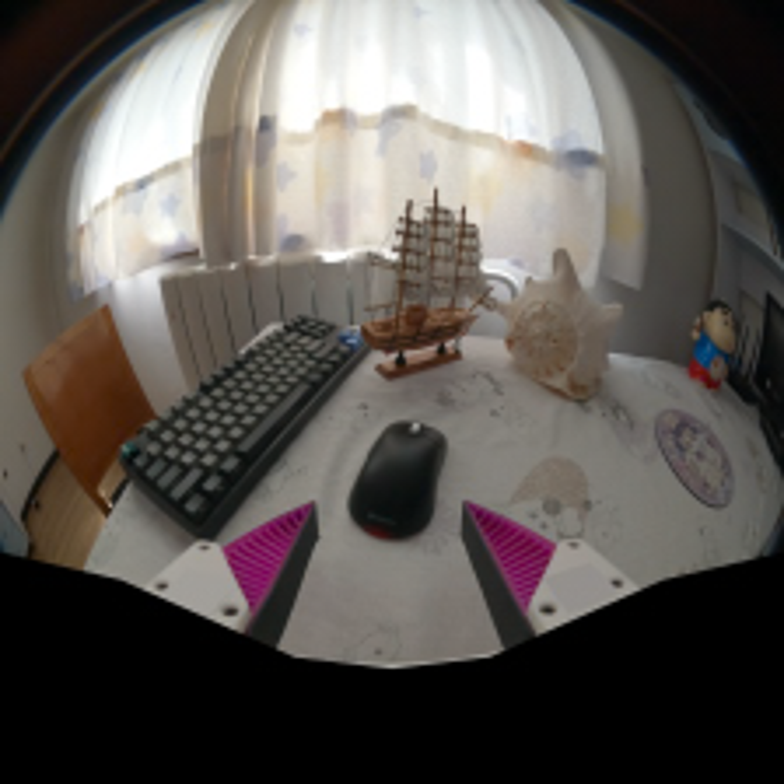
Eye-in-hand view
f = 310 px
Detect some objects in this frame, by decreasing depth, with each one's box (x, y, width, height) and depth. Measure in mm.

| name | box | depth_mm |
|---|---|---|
| white radiator | [161, 252, 357, 136] | 708 |
| large white seashell | [497, 248, 126, 151] | 372 |
| wooden model ship | [360, 189, 130, 189] | 349 |
| black computer mouse | [350, 420, 98, 119] | 225 |
| black keyboard | [119, 315, 249, 224] | 221 |

